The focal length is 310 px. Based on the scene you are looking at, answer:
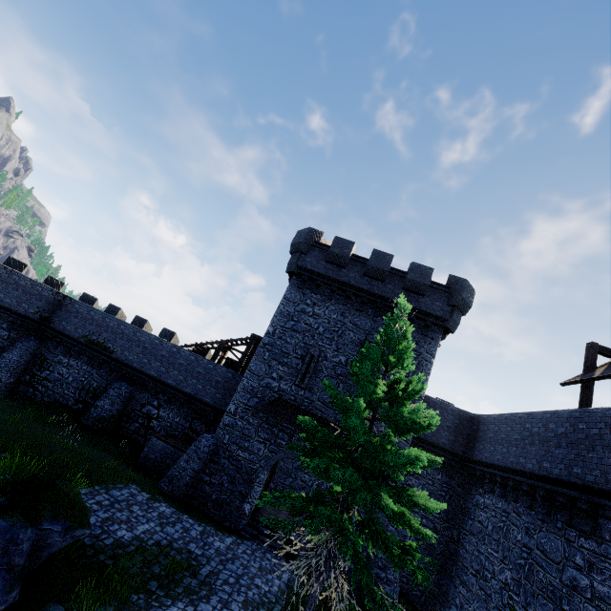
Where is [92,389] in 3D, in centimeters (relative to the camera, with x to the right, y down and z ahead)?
(-1505, 596, 2155)

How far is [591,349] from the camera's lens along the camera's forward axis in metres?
12.8

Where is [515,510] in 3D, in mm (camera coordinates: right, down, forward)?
(8933, 8730, 13023)

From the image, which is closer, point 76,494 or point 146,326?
point 76,494

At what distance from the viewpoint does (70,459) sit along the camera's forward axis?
44.3ft

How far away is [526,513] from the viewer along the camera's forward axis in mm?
12336

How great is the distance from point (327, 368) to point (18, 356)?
72.4 feet

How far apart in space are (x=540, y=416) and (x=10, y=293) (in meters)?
32.9

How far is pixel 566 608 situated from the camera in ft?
30.6

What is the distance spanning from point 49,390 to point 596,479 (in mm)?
29783

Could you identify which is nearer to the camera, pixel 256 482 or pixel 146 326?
pixel 256 482

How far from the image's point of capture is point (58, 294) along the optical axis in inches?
928

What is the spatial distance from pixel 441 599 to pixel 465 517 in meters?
4.00

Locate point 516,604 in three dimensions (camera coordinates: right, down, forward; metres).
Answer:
(7.70, 10.89, 11.12)

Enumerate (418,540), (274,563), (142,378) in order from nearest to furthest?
(274,563) → (418,540) → (142,378)

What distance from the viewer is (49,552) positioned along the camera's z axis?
7.09 m

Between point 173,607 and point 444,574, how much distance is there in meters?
14.5

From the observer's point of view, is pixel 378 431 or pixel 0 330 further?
pixel 0 330

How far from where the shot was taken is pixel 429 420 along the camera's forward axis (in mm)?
8273

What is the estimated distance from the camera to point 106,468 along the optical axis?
565 inches

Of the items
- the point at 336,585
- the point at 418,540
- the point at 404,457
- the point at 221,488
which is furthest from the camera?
the point at 418,540

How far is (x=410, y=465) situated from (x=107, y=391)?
20739mm

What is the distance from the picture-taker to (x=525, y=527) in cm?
1210
